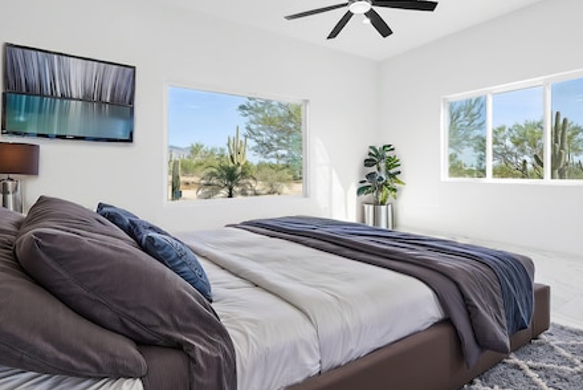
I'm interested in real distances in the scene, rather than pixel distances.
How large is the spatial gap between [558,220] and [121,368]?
463cm

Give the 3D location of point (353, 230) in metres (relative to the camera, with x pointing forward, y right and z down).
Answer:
(2.69, 0.47, 0.25)

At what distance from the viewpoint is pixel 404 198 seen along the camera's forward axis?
19.4 ft

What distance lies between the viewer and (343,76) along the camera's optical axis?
579cm

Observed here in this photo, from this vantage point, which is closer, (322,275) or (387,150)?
(322,275)

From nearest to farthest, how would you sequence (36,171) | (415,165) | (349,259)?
(349,259) → (36,171) → (415,165)

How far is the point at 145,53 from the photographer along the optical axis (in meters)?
4.21

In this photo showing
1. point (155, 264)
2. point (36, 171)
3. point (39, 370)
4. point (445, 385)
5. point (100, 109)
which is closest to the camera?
point (39, 370)

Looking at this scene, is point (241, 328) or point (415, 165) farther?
point (415, 165)

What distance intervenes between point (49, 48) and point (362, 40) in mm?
3745

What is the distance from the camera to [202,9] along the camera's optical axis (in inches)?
173

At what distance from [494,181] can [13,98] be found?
5.38m

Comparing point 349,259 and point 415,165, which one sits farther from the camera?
point 415,165

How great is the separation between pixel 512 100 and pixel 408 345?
434 cm

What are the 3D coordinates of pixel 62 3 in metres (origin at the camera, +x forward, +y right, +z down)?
(3.76, -2.19, -1.88)

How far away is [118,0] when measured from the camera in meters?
4.02

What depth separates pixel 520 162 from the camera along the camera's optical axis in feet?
14.7

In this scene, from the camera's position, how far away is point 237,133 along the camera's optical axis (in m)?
5.08

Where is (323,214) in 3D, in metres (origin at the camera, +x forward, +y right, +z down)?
(5.73, 0.53, 0.28)

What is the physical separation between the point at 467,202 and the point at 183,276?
14.9ft

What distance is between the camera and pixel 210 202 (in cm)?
476

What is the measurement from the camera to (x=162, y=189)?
440 cm

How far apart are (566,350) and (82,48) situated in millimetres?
4711
